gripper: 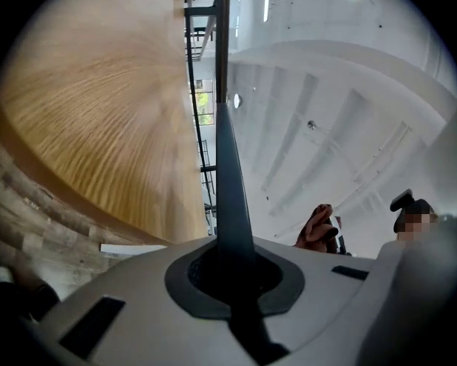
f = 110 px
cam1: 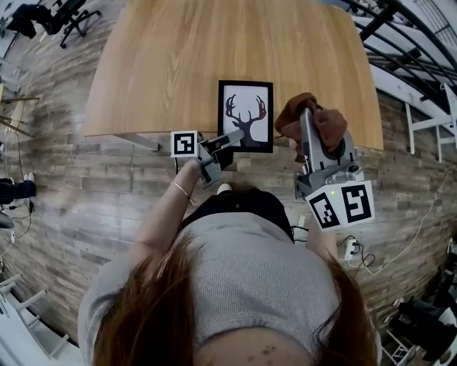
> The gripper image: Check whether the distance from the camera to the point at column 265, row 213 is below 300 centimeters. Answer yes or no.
No.
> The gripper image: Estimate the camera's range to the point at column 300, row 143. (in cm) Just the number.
304
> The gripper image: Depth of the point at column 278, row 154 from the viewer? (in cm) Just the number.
415
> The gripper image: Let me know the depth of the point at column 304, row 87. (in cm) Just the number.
231
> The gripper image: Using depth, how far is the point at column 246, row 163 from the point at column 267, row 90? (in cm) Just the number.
398
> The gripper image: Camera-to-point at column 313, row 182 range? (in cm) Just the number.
276
